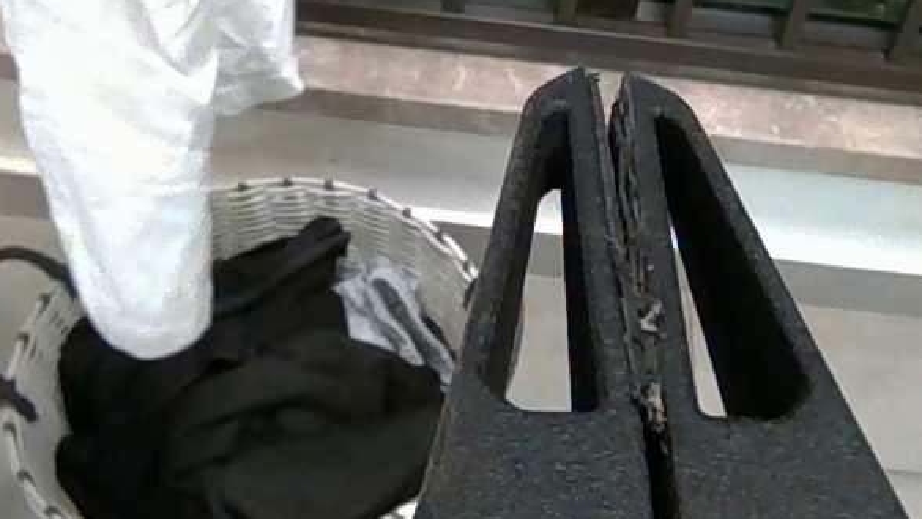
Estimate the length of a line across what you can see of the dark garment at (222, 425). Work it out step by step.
Real size ≈ 25.8 cm
Endpoints: (70, 494), (389, 351)
Size in the image = √((389 − 70)² + (494 − 351)²) = 350 px
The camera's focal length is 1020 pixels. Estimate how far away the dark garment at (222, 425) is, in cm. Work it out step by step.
Depth = focal length × real size / size in the image = 1020 × 25.8 / 350 = 75.2 cm
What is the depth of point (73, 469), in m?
0.760
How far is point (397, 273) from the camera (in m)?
0.908
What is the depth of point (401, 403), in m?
0.805
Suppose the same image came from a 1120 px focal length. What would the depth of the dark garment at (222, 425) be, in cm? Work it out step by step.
Depth = focal length × real size / size in the image = 1120 × 25.8 / 350 = 82.6 cm
